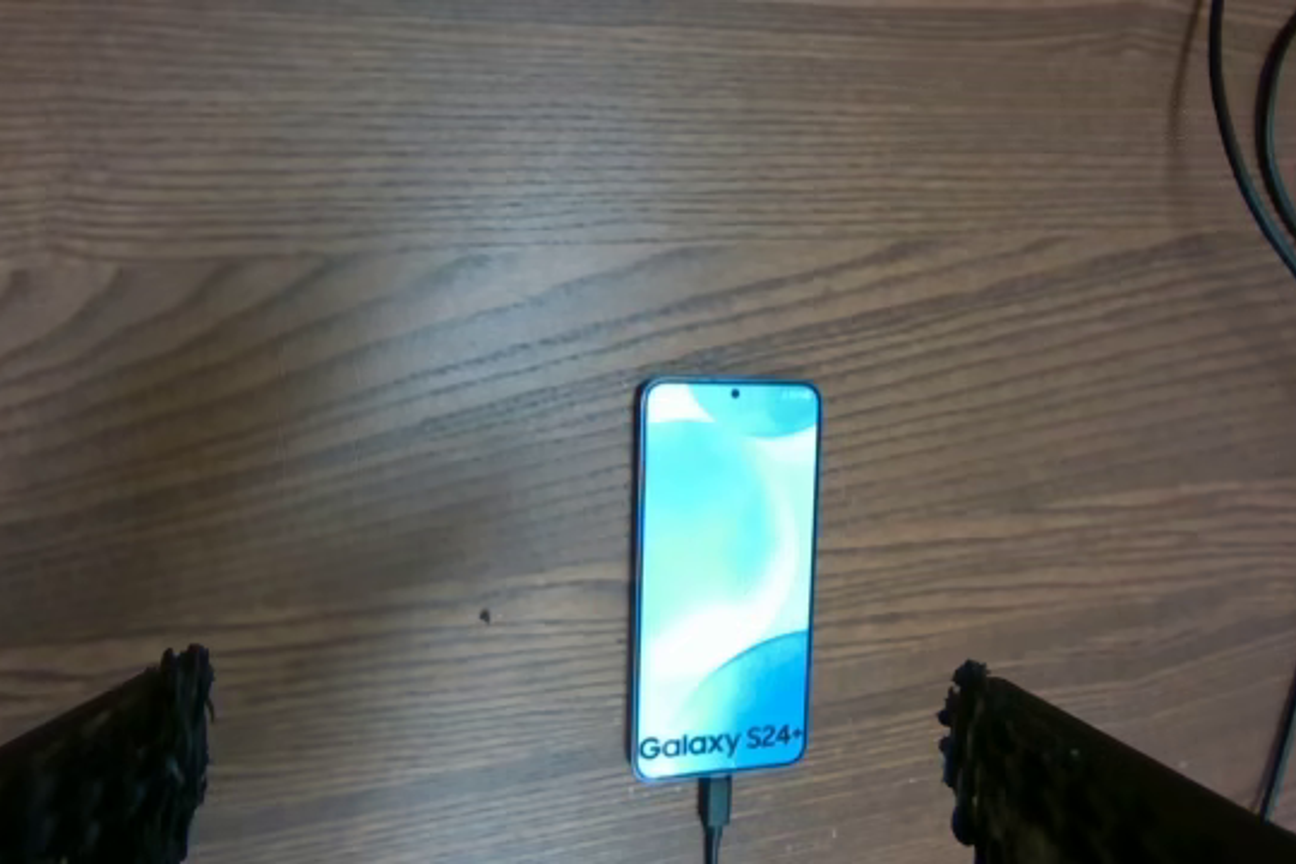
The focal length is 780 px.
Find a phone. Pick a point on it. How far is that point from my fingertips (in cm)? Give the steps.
Where the fingertips would meet: pixel (577, 710), depth ~ 9.5 cm
Phone: pixel (730, 433), depth ~ 30.2 cm
Forward = object depth - fingertip depth = 30.2 - 9.5 = 20.7 cm
Right of the fingertips ~ 5.7 cm
Down from the fingertips ~ -3.4 cm
Total distance = sqrt(forward**2 + right**2 + down**2) = sqrt(20.7**2 + 5.7**2 + (-3.4)**2) = 21.7 cm
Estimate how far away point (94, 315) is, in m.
0.25
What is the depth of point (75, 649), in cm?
25.8
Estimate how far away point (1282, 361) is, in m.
0.38
